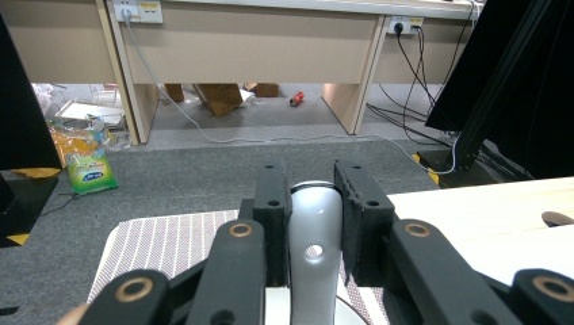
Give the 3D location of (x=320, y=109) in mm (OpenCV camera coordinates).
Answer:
(240, -380, 2071)

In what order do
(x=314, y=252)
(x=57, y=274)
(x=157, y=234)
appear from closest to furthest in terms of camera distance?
(x=314, y=252) < (x=157, y=234) < (x=57, y=274)

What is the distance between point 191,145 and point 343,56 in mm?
923

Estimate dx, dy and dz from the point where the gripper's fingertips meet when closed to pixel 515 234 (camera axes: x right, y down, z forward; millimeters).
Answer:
(250, 74, 217)

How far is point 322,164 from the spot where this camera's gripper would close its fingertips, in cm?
144.0

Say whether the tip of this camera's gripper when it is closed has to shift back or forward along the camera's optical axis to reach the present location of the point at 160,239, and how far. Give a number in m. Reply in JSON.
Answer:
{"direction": "forward", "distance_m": 0.192}

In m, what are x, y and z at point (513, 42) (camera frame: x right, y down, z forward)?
(0.932, -0.493, 1.190)

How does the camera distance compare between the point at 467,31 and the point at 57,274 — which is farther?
the point at 467,31

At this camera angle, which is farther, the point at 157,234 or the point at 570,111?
the point at 570,111

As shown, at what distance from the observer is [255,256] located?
0.06 metres

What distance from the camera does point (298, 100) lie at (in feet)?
6.76

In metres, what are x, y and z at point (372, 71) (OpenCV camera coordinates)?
(0.461, -0.488, 1.553)

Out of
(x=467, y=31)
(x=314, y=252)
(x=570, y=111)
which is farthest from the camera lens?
(x=467, y=31)

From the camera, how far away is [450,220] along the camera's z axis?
369mm

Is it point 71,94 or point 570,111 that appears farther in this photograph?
point 71,94

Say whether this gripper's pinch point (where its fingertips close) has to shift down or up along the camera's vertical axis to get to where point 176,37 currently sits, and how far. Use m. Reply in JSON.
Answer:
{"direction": "up", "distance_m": 0.555}

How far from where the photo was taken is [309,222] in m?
0.08

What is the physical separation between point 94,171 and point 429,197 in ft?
4.47

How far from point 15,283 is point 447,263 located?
128.2cm

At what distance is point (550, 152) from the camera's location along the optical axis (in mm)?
1225

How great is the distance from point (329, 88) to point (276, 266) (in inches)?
81.62

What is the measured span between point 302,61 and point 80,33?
0.96 meters

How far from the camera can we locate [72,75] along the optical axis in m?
1.28

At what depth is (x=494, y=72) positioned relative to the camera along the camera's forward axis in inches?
50.43

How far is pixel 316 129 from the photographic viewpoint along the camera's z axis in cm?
183.3

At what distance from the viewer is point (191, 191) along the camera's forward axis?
4.293 feet

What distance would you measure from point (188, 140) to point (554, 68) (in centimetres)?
167.8
